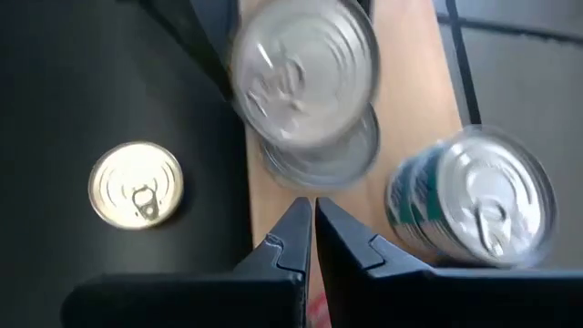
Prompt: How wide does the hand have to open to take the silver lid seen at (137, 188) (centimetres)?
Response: 8.8 cm

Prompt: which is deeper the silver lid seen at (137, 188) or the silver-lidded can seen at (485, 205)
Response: The silver lid

